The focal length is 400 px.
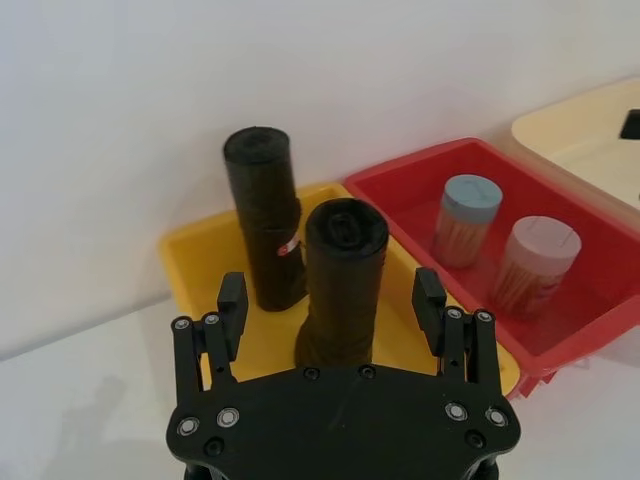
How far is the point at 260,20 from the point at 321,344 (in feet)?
0.742

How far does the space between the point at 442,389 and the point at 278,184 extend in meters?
0.184

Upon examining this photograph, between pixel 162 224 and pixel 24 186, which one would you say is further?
pixel 162 224

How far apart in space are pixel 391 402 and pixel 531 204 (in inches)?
14.32

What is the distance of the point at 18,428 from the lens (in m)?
0.287

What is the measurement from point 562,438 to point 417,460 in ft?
0.826

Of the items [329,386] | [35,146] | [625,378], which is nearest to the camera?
[329,386]

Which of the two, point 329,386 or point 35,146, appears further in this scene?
point 35,146

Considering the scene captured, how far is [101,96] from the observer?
259 mm

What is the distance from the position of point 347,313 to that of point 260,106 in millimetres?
190

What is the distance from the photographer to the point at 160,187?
12.58 inches

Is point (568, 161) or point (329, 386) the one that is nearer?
point (329, 386)

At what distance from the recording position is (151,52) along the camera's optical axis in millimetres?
255

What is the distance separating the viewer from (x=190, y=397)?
0.396 feet

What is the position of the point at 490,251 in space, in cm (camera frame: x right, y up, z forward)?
(18.4, -1.1, 42.0)

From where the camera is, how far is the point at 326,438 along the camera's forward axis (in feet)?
0.345

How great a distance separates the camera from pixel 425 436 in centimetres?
10.4

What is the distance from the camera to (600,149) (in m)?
0.565

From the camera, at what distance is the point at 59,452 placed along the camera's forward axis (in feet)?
0.910

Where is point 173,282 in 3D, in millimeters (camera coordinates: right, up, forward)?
(-114, -32, 306)

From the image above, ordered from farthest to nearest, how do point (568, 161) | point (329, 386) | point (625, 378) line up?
point (568, 161) > point (625, 378) > point (329, 386)

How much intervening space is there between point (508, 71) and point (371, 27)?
206 millimetres

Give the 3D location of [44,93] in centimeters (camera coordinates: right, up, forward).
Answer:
(-17.1, 9.2, 24.3)
